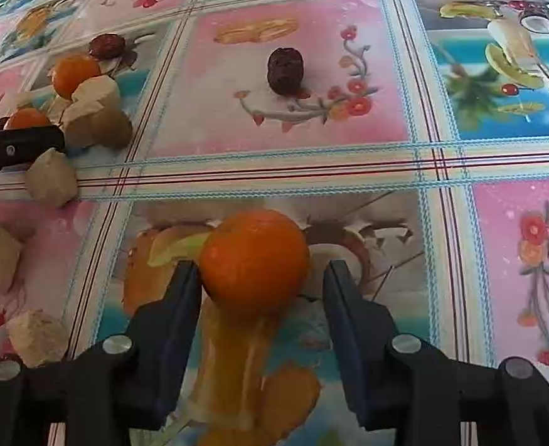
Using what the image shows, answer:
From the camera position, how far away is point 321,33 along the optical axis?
199 millimetres

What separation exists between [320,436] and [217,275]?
0.060 m

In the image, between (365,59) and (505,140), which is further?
(365,59)

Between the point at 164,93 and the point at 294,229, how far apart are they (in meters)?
0.128

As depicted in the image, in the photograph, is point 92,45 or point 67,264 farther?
point 92,45

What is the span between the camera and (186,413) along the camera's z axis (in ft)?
0.384

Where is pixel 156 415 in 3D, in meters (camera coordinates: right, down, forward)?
(-0.023, 0.039, 0.068)

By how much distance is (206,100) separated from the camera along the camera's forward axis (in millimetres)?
191

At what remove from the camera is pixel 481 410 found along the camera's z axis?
0.068 m

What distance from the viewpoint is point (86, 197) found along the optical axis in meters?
0.175

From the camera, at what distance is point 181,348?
90 millimetres

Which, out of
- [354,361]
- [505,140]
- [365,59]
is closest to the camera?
[354,361]

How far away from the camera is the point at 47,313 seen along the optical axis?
147 mm

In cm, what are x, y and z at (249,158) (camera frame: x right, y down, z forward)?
(-1.1, -2.8, 16.5)

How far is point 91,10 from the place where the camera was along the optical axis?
0.298 metres

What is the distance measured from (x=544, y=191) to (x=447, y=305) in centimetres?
6.3

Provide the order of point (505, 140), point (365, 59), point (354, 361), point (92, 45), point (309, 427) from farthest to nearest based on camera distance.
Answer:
point (92, 45) > point (365, 59) > point (505, 140) > point (309, 427) > point (354, 361)

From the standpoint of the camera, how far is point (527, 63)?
15.8cm

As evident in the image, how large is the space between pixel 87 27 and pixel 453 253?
0.327 meters

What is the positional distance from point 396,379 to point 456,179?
92 mm

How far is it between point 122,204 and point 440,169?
5.46 inches

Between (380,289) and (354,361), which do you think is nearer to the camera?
(354,361)

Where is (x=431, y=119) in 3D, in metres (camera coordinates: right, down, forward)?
(0.069, -0.043, 0.155)
